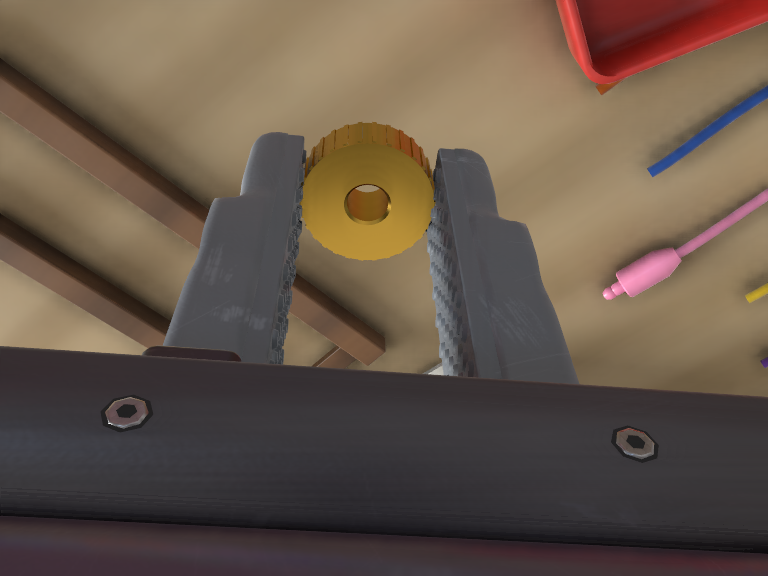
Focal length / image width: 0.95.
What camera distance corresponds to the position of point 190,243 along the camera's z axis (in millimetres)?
280

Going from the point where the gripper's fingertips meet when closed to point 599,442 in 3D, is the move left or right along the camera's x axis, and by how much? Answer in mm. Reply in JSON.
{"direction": "right", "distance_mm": 25}

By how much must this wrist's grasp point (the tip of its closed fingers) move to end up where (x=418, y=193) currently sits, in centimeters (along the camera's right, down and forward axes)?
(1.1, 0.4, -0.9)

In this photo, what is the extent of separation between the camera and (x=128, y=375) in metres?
0.075

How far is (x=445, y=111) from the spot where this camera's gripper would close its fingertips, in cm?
10.9

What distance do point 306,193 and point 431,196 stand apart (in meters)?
0.026

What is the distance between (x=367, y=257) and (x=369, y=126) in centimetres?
2.9

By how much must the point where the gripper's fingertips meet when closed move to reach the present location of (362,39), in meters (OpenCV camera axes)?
(-0.004, -0.059, 0.082)

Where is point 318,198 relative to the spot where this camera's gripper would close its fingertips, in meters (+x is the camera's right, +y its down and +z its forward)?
(-0.010, 0.005, -0.009)

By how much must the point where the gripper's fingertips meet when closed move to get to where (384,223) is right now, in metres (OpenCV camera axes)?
(0.004, 0.010, -0.005)

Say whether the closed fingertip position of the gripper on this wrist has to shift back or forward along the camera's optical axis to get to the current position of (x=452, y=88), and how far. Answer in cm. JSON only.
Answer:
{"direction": "forward", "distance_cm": 9.3}

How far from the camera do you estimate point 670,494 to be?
0.228 ft

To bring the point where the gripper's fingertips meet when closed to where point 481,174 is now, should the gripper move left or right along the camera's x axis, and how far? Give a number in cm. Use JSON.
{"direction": "right", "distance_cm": 2.3}

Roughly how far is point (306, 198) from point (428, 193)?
0.026 meters

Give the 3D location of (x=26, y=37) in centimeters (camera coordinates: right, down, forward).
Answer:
(-11.8, -8.3, 24.2)

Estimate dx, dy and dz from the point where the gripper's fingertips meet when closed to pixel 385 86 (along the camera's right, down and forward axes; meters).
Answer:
(0.004, -0.046, 0.092)

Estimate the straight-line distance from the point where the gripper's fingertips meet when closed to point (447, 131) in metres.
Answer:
0.111

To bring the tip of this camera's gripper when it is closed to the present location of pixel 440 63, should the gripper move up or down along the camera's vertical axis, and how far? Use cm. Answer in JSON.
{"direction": "up", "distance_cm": 5.3}

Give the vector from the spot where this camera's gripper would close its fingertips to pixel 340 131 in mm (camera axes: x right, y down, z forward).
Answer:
(-6, -9, -9)

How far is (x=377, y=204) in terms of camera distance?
0.162m
